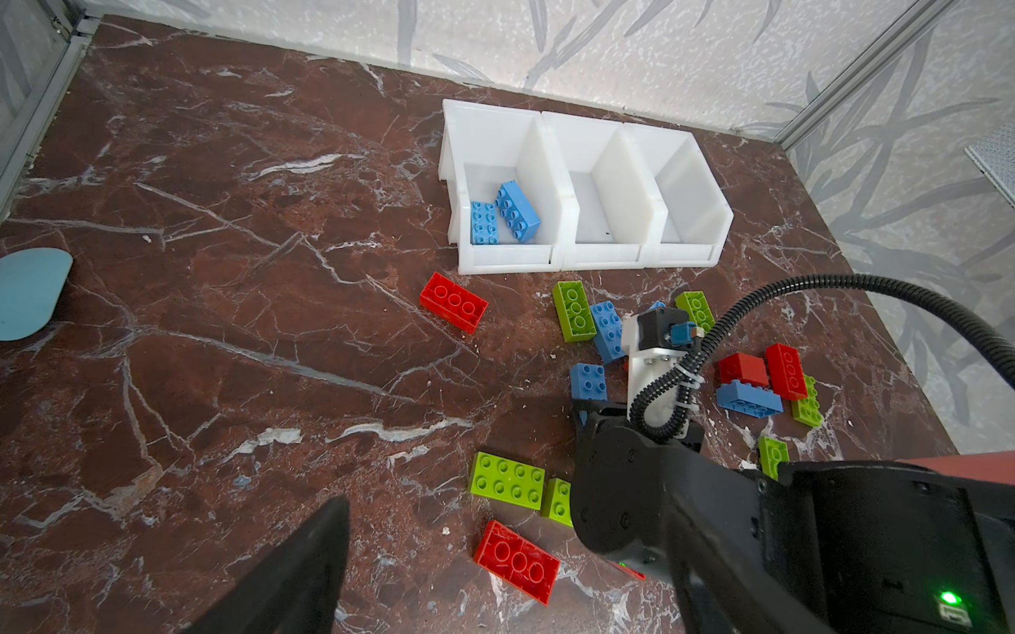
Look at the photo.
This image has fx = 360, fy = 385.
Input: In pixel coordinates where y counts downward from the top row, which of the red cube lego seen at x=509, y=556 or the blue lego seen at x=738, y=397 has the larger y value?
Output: the red cube lego
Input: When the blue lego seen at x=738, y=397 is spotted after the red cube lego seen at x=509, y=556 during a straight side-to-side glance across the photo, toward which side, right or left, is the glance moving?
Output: right
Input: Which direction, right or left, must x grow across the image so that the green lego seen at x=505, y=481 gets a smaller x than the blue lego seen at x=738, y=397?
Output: right
